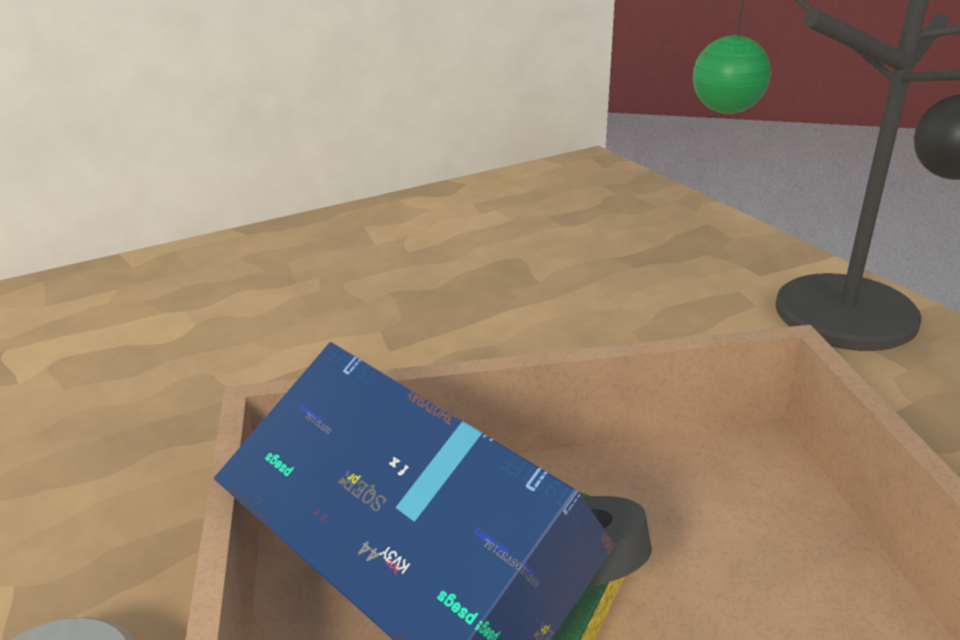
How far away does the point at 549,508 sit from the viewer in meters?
0.363

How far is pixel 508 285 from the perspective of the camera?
814mm

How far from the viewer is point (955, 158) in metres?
0.557

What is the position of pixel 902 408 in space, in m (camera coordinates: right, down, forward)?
(0.315, 0.066, 0.638)

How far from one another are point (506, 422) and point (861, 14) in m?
3.105

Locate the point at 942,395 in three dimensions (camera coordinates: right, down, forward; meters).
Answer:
(0.352, 0.058, 0.651)

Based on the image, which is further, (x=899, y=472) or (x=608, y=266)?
(x=608, y=266)

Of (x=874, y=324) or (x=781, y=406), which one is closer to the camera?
(x=781, y=406)

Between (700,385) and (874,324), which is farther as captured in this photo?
(874,324)

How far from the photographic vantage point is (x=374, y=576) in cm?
37.6

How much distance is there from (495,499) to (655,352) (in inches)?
9.15

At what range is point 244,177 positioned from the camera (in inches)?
36.24

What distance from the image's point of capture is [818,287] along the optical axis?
2.532 ft

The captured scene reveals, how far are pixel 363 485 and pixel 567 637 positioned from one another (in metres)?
0.127

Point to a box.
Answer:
(415, 509)

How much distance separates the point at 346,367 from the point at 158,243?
534 millimetres

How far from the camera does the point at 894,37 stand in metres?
3.118

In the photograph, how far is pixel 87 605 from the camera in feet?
1.608
